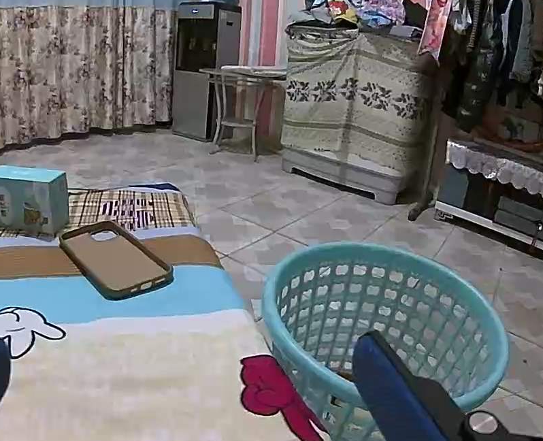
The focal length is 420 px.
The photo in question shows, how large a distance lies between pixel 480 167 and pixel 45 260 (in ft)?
6.567

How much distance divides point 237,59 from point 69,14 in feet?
4.165

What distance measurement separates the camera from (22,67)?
2.172 metres

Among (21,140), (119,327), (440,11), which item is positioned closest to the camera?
(119,327)

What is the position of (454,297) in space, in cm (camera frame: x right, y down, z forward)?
(21.2, 8.6, 44.4)

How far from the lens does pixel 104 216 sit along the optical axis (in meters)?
0.530

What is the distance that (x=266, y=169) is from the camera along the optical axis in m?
2.476

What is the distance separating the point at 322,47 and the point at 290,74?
26.7 cm

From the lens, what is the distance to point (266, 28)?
280.6 cm

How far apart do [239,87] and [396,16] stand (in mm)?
1303

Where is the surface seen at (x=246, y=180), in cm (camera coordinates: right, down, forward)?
(-13.2, -21.4, 225.9)

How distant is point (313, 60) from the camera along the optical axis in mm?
2183

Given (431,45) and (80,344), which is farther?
(431,45)

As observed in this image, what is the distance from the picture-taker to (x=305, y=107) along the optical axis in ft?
7.515

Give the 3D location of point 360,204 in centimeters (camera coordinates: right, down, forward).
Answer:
(46.3, -8.0, 214.2)

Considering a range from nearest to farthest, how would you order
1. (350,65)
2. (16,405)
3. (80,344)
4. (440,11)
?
(16,405) → (80,344) → (440,11) → (350,65)

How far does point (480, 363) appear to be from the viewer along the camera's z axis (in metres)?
0.366

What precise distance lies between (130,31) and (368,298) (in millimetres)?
2856

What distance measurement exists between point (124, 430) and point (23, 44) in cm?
267.1

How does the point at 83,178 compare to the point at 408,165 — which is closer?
the point at 83,178

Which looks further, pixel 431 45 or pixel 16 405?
pixel 431 45

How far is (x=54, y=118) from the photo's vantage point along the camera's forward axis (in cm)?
249.3

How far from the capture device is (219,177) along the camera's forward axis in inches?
89.13
